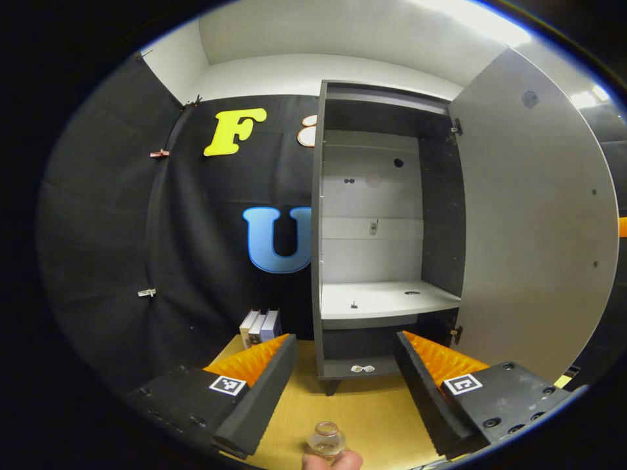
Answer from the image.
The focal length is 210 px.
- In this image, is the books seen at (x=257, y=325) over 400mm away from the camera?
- yes
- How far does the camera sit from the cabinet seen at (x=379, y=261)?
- 658mm
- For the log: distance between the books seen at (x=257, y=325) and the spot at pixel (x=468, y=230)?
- 596mm
